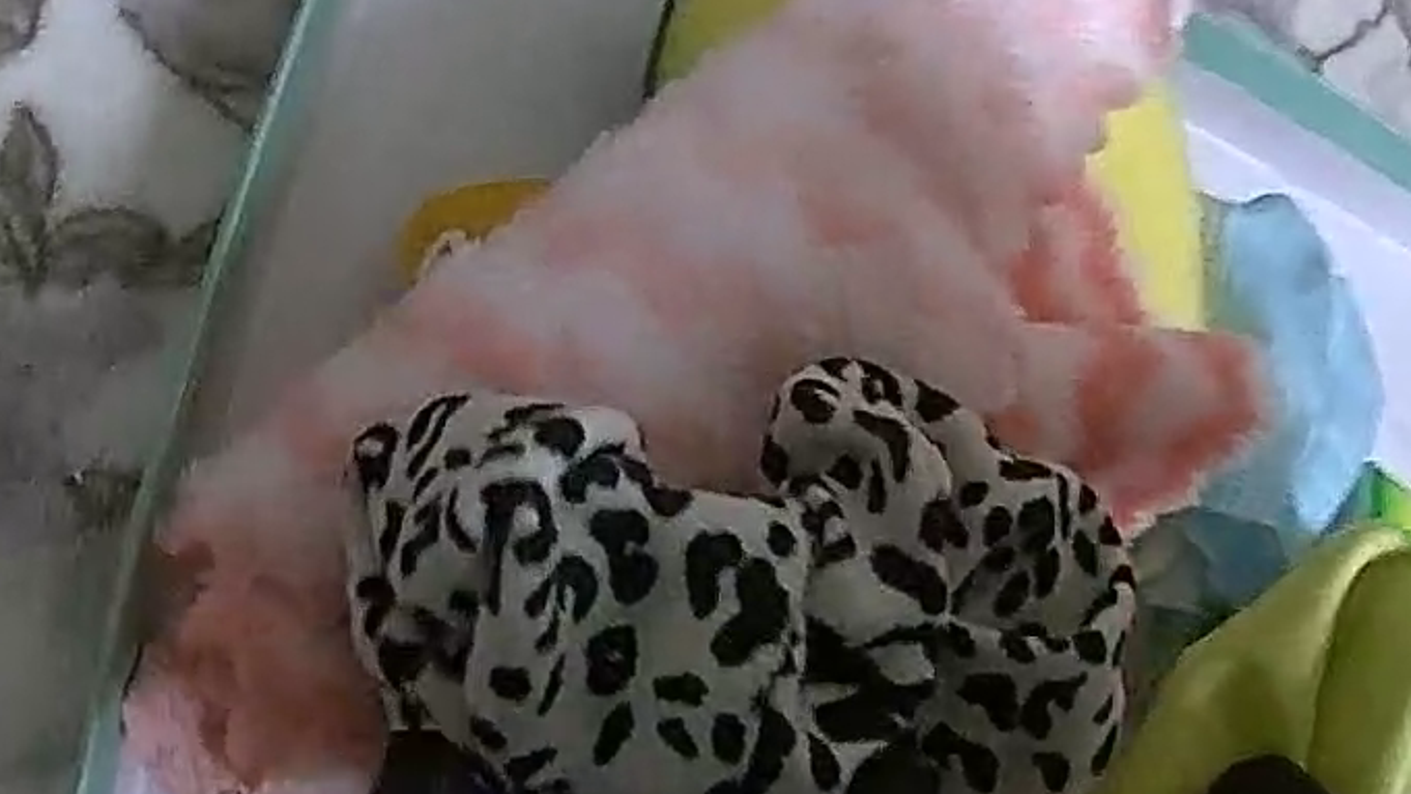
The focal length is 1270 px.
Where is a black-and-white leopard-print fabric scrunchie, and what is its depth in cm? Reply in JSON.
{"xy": [666, 678], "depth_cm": 11.1}
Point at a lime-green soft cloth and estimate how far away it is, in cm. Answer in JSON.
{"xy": [1356, 668], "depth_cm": 15.6}
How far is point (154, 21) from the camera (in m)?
0.18
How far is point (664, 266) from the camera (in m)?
0.13
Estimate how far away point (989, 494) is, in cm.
12.4
